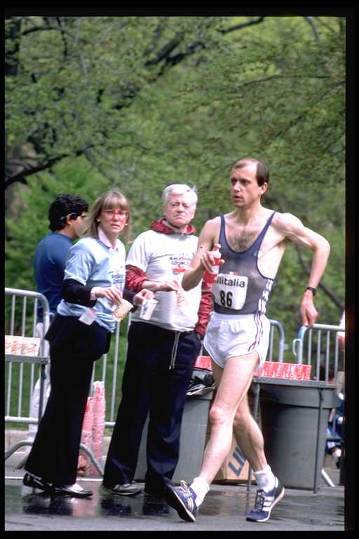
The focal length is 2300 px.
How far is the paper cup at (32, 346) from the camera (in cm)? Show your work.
Edges: (31, 337), (31, 356)
Physical size ≈ 15.4 cm
Apparent size = 356 − 337 = 19 px
Distance from the camera = focal length × physical size / apparent size = 2300 × 15.4 / 19 = 1864.2 cm
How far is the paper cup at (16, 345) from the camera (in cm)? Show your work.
Edges: (16, 335), (16, 355)
Physical size ≈ 15.5 cm
Apparent size = 355 − 335 = 20 px
Distance from the camera = focal length × physical size / apparent size = 2300 × 15.5 / 20 = 1782.5 cm
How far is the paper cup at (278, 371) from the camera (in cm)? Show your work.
Edges: (278, 362), (278, 378)
Physical size ≈ 13.6 cm
Apparent size = 378 − 362 = 16 px
Distance from the camera = focal length × physical size / apparent size = 2300 × 13.6 / 16 = 1955.0 cm
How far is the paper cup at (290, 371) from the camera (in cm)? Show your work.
Edges: (290, 363), (290, 380)
Physical size ≈ 14.3 cm
Apparent size = 380 − 363 = 17 px
Distance from the camera = focal length × physical size / apparent size = 2300 × 14.3 / 17 = 1934.7 cm
